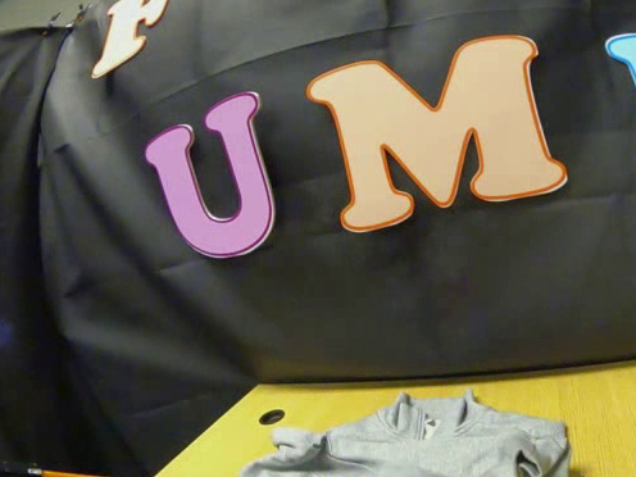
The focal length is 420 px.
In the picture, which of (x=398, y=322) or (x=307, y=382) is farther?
(x=307, y=382)

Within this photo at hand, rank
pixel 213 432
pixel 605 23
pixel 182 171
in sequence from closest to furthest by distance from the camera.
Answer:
pixel 605 23, pixel 213 432, pixel 182 171

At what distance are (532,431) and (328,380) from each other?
1.379 feet

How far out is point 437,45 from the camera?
0.590 meters

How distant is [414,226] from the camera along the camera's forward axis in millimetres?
626

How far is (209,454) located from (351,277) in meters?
0.412

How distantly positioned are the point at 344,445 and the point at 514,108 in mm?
588

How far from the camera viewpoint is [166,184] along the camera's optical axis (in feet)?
2.518

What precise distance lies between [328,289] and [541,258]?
0.354 metres

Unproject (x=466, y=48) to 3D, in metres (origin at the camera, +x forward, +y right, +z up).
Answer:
(0.574, 0.198, 0.359)

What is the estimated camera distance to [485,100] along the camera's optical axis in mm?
567

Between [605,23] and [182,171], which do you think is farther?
[182,171]

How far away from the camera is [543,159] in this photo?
0.542 m

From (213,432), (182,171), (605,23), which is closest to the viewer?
(605,23)

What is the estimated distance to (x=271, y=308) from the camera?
750 mm

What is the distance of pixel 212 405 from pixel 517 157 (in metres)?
0.813

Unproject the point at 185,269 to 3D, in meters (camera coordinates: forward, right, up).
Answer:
(0.794, -0.268, -0.056)

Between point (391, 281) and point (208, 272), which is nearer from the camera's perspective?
point (391, 281)

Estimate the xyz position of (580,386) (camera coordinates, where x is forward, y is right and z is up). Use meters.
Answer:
(0.475, 0.377, -0.242)

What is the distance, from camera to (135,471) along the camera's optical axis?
33.42 inches

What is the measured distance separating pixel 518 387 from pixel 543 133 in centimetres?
45.4

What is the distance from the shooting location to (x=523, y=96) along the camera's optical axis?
54.6cm

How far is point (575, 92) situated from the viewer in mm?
516
